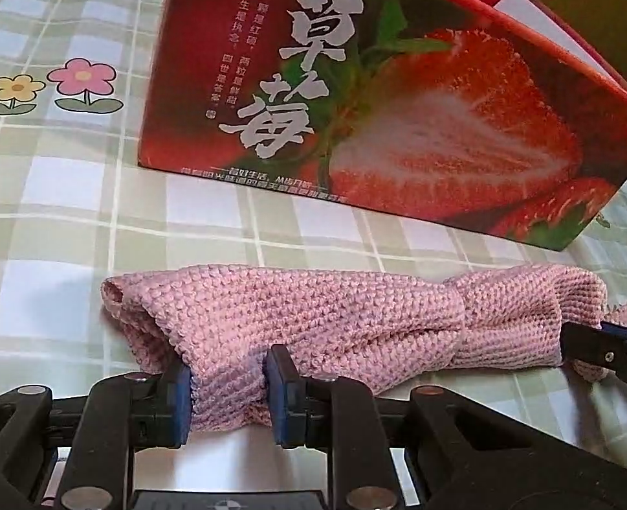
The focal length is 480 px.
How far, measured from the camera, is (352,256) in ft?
0.786

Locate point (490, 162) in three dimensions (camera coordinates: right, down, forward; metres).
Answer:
(0.098, -0.049, 0.248)

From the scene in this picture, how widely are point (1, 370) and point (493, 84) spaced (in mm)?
236

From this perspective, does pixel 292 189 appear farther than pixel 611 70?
No

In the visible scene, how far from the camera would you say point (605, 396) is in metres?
0.252

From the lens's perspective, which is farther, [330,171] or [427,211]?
[427,211]

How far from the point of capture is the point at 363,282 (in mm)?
174

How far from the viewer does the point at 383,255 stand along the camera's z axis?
0.249 metres

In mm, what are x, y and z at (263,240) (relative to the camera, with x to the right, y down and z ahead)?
(-23, -7, 221)

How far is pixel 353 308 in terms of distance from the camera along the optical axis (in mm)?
169

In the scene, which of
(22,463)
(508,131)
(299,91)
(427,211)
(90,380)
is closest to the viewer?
(22,463)

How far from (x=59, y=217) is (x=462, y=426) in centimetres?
17.2

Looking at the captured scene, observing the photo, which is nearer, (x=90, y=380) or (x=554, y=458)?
(x=554, y=458)

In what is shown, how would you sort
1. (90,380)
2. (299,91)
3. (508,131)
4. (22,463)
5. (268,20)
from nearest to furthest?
(22,463), (90,380), (268,20), (299,91), (508,131)

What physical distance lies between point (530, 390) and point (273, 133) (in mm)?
184

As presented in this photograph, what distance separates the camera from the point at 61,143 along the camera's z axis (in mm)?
208

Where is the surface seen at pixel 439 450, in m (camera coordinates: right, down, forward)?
(0.023, 0.034, 0.078)

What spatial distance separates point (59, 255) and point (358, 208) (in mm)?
156

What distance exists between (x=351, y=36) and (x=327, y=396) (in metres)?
0.142

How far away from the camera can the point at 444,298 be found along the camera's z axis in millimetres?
187

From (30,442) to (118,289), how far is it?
0.081 meters

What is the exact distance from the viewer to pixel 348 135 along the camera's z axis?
22.2 cm

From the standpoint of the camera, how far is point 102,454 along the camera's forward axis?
69mm
